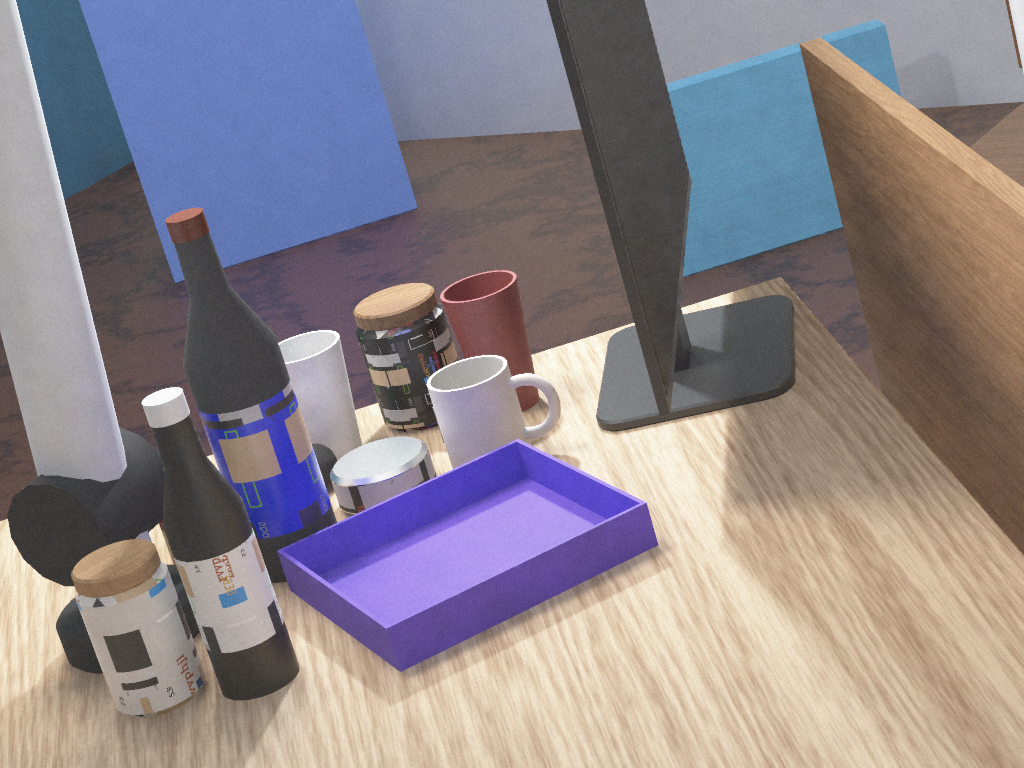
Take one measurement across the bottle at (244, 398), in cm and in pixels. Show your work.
True size ~ 27.6 cm
Endpoints: (181, 211), (294, 542)
Size in the image = sqrt((294 - 181)**2 + (542 - 211)**2) = 350 px
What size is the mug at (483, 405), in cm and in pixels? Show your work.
True size ~ 9.7 cm
Endpoints: (438, 420), (551, 385)
Size in the image = sqrt((551 - 438)**2 + (420 - 385)**2) = 118 px
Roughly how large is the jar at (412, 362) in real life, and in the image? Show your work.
True size ~ 12.8 cm
Endpoints: (389, 288), (433, 426)
Size in the image = sqrt((433 - 389)**2 + (426 - 288)**2) = 145 px
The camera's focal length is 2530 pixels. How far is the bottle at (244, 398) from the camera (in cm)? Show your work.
Distance from the camera = focal length * true size / size in the image = 2530 * 27.6 / 350 = 199.5 cm
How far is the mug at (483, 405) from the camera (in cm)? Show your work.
Distance from the camera = focal length * true size / size in the image = 2530 * 9.7 / 118 = 208.0 cm
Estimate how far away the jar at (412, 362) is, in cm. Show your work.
Distance from the camera = focal length * true size / size in the image = 2530 * 12.8 / 145 = 223.3 cm
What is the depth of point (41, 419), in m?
1.879
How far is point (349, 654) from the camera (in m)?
1.854
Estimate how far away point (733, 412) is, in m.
2.076
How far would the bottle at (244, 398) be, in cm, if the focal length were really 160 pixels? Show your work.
Distance from the camera = focal length * true size / size in the image = 160 * 27.6 / 350 = 12.6 cm
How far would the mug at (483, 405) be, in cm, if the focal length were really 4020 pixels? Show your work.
Distance from the camera = focal length * true size / size in the image = 4020 * 9.7 / 118 = 330.5 cm
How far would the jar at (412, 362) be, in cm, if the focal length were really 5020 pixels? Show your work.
Distance from the camera = focal length * true size / size in the image = 5020 * 12.8 / 145 = 443.1 cm
